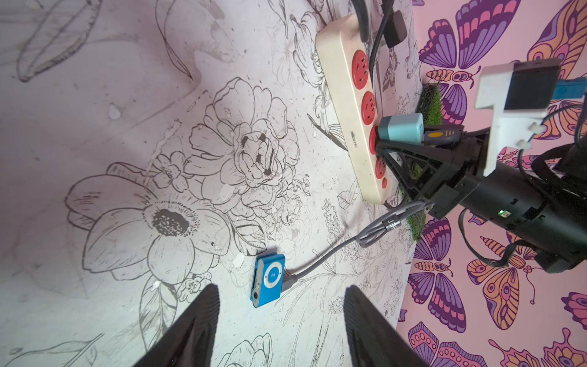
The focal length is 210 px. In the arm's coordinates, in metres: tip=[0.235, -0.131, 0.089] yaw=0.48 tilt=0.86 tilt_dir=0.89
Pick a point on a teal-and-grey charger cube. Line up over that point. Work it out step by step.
Teal-and-grey charger cube: pixel (401, 132)
Where the gripper would land: (203, 242)
Gap right in the picture ≈ 0.222 m
Gap up in the picture ≈ 0.078 m
Picture right, in the arm's axes = (cos(yaw), sin(yaw)) = (cos(0.48), sin(0.48)) = (0.887, 0.462)
Picture up, in the arm's axes = (-sin(yaw), cos(yaw)) = (-0.462, 0.887)
Move = gap right × picture right + gap up × picture up = 0.222 × (0.887, 0.462) + 0.078 × (-0.462, 0.887) = (0.161, 0.172) m
Target = tip + move = (0.235, -0.131) + (0.161, 0.172) = (0.396, 0.041) m
Distance to move = √(0.161² + 0.172²) = 0.236 m
Lined up to begin with (within 0.02 m)? 0.236 ≥ 0.02, so no
